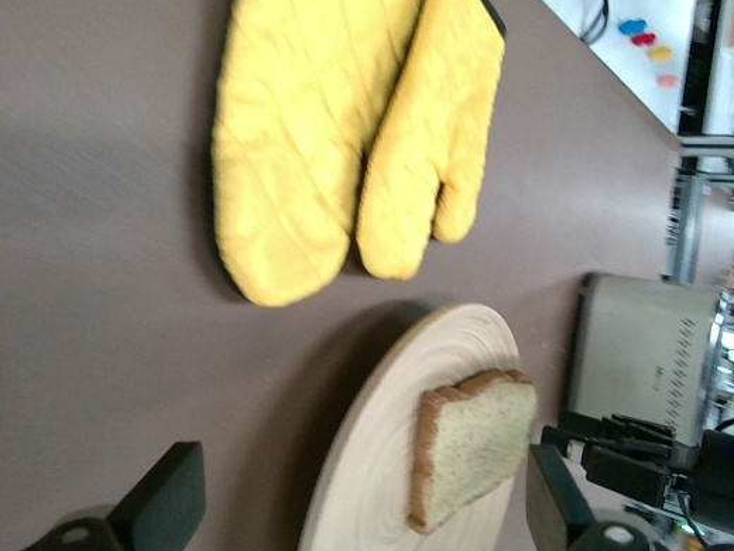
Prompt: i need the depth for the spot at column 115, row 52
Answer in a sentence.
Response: The camera is separated from the spot at column 115, row 52 by 216 mm.

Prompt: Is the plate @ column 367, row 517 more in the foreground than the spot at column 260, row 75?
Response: No

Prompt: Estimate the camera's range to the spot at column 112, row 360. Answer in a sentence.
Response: Along the camera's viewing axis, the spot at column 112, row 360 is 236 mm out.

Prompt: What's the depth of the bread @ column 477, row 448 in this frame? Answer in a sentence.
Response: The picture puts the bread @ column 477, row 448 at a depth of 442 mm.

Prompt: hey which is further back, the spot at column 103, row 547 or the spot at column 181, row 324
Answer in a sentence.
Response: In terms of distance to the camera, between the spot at column 103, row 547 and the spot at column 181, row 324 the larger belongs to the spot at column 181, row 324.

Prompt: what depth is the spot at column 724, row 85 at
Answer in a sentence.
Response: In camera coordinates, the spot at column 724, row 85 has a depth of 1841 mm.

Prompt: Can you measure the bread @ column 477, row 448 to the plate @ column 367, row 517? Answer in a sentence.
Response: The bread @ column 477, row 448 and the plate @ column 367, row 517 are 110 mm apart.

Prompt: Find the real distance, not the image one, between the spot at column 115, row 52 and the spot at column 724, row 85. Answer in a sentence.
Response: The segment joining the spot at column 115, row 52 and the spot at column 724, row 85 has a length of 2202 mm.

